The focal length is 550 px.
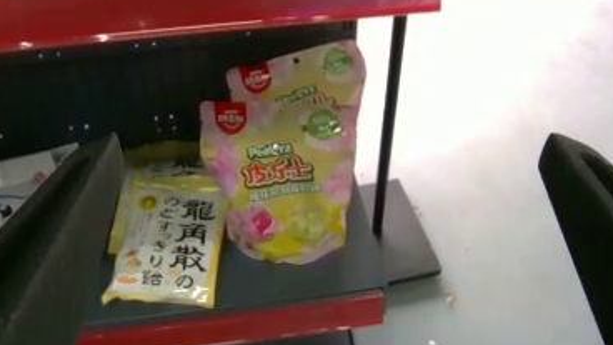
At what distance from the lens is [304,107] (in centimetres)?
60.0

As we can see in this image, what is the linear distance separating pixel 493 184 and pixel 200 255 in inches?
39.78

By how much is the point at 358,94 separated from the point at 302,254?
0.695 ft

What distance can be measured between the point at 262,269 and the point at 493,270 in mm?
787

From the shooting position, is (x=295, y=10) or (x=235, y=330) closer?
(x=295, y=10)

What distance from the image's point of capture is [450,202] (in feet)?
4.649

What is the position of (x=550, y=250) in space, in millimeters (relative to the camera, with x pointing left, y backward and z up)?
(-583, -1324, -188)

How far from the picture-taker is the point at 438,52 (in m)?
1.828

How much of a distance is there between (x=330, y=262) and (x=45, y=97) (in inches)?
17.78

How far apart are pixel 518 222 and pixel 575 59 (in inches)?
29.43

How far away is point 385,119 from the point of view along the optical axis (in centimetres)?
107.8

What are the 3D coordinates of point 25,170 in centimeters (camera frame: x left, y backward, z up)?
(37.5, -71.6, 0.2)

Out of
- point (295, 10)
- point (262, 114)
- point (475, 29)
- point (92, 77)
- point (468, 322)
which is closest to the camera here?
point (295, 10)

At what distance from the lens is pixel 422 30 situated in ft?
6.241

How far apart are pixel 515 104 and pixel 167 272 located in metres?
1.336

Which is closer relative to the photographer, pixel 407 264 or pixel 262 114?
pixel 262 114

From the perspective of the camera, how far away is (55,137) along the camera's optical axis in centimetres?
79.0

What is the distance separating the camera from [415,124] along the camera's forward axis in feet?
5.257

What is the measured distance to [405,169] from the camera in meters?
1.488

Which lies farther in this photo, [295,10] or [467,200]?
[467,200]

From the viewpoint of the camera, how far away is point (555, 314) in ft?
3.987

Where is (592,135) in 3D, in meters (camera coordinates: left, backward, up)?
(-0.816, -1.586, 0.104)

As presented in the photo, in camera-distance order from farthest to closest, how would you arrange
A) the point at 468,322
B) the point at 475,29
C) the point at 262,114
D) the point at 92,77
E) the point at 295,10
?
1. the point at 475,29
2. the point at 468,322
3. the point at 92,77
4. the point at 262,114
5. the point at 295,10
